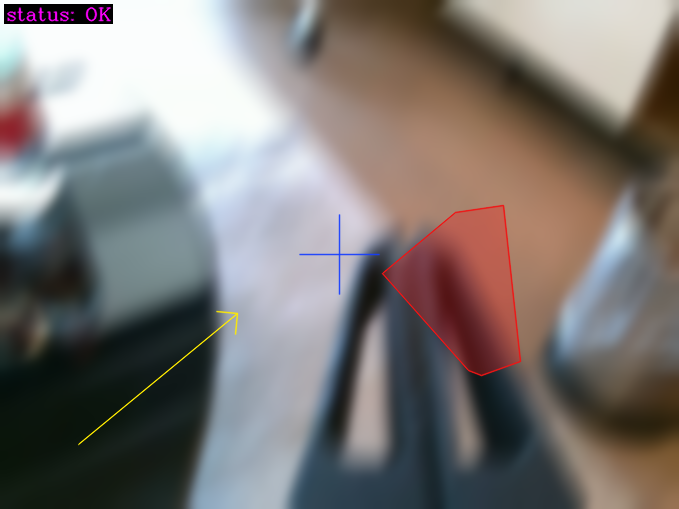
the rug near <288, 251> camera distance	112.6 cm.
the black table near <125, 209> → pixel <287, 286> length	55.4 cm.
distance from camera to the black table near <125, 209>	52.8 cm.
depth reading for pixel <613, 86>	123.9 cm.
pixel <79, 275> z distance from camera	48.1 cm.
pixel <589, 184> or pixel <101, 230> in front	Pixel <101, 230>.
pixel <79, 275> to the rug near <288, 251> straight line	65.3 cm.
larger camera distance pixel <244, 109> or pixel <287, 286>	Pixel <244, 109>.
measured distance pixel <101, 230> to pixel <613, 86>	104.0 cm.
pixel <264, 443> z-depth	86.9 cm.
